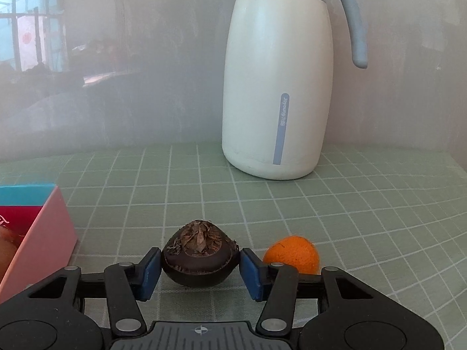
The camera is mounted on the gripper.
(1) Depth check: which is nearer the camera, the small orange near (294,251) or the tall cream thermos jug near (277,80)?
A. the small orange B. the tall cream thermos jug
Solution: A. the small orange
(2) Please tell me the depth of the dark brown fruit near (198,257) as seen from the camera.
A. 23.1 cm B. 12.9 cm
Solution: B. 12.9 cm
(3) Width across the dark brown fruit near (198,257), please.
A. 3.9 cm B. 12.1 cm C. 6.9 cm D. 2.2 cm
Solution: A. 3.9 cm
